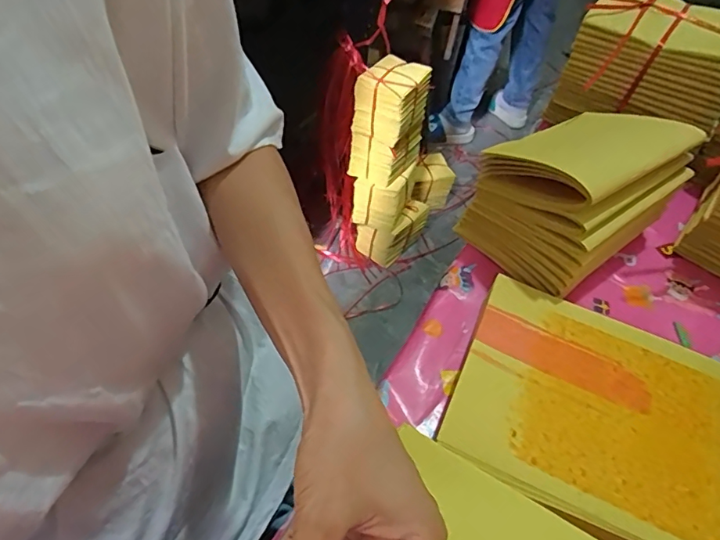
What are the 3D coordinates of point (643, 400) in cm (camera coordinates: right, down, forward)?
(21.1, 9.7, 37.3)

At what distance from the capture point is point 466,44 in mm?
1512

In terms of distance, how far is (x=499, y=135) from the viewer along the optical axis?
177.5 centimetres

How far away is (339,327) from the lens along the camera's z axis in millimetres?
268

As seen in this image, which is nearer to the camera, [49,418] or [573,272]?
[49,418]

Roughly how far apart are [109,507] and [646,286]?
1.573ft

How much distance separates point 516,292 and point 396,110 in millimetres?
758

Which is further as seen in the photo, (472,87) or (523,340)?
(472,87)

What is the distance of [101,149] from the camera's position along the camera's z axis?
0.211 m

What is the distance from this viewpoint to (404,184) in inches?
51.38

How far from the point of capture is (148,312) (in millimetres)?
268

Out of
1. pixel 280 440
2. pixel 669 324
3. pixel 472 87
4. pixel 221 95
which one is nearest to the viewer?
pixel 221 95

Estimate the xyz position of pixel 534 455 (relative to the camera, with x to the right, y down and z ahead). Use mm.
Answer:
(119, 126, 341)

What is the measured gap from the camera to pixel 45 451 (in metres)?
0.257

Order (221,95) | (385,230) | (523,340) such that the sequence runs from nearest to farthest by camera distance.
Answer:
(221,95), (523,340), (385,230)

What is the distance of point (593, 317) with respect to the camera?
41.2 cm

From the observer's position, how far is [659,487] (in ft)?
1.100

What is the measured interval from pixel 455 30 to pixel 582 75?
1.073 metres

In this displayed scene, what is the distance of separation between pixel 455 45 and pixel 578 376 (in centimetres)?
139.8

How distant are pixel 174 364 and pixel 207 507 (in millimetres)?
155

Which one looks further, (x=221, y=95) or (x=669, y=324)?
(x=669, y=324)

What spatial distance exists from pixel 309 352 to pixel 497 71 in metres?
1.781

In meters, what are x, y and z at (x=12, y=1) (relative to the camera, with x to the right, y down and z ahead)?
(-0.120, -0.093, 0.173)
